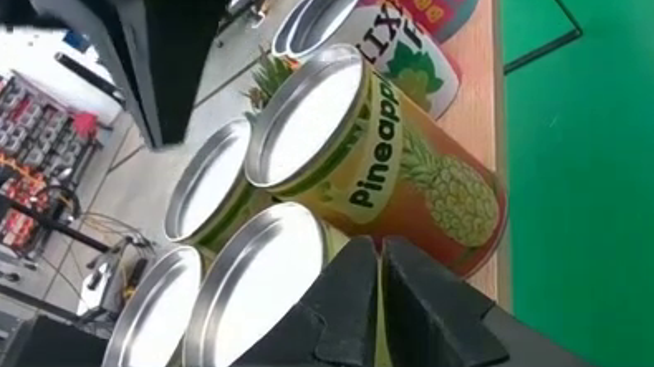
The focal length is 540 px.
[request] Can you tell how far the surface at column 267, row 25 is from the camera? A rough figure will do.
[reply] 3.78 m
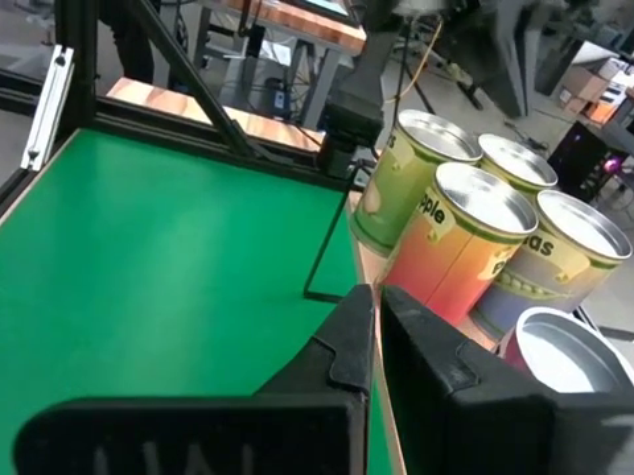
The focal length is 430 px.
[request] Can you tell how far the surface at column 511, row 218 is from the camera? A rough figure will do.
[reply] 0.24 m
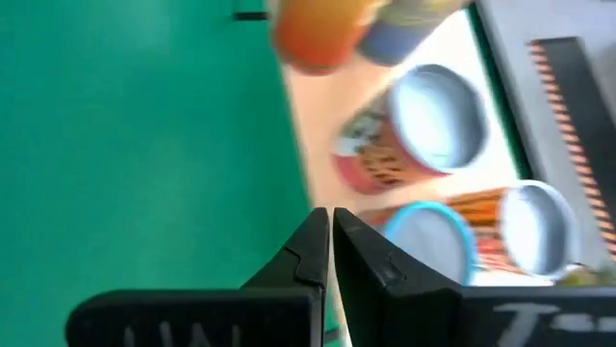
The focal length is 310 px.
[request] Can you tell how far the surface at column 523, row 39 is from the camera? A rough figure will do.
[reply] 1.83 m
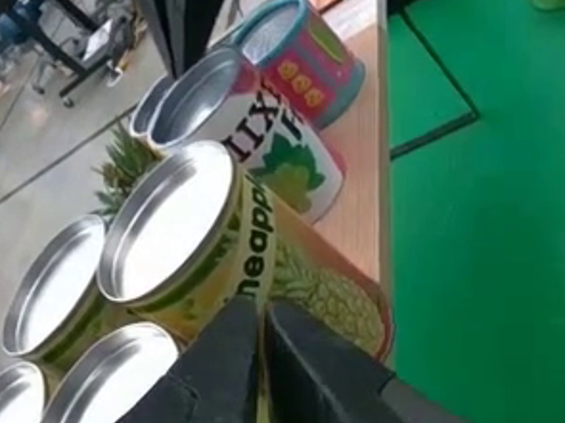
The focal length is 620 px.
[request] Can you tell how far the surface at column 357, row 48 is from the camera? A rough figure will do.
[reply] 0.39 m
